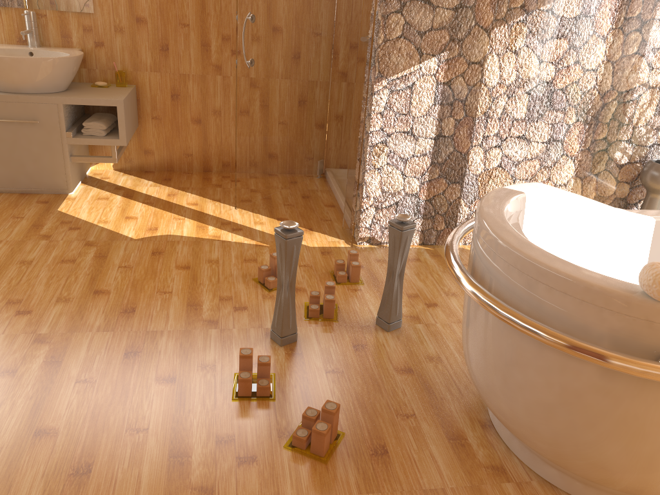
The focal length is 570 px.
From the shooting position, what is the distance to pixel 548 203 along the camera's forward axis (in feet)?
6.20

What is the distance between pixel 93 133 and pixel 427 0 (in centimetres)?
203

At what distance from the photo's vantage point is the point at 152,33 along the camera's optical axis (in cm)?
356

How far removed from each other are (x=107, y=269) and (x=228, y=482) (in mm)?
1386

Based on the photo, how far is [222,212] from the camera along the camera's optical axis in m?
3.33

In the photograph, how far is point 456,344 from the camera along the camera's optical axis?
2250mm

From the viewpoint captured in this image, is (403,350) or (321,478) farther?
(403,350)

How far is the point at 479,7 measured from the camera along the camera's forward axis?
260 cm

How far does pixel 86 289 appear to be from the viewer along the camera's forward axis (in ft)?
7.93

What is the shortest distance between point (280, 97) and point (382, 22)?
0.99 meters

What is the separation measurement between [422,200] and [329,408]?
1551 millimetres

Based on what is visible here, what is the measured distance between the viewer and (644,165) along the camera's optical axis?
3.01 m

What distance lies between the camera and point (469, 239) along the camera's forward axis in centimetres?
311

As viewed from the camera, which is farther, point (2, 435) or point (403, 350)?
point (403, 350)

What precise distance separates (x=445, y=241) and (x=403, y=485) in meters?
1.70

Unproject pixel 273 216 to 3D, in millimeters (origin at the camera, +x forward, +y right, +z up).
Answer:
(3323, -328, 178)

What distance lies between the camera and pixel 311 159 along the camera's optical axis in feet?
12.8

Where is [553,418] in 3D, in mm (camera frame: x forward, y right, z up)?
(1431, 559, -428)

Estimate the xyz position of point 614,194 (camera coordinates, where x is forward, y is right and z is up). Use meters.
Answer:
(3.13, 1.56, 0.29)

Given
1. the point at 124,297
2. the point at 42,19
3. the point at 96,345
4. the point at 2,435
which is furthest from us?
the point at 42,19

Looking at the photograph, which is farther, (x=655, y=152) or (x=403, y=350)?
(x=655, y=152)

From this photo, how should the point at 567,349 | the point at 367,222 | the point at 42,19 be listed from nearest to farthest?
the point at 567,349
the point at 367,222
the point at 42,19

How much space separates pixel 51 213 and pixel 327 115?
1.85 meters
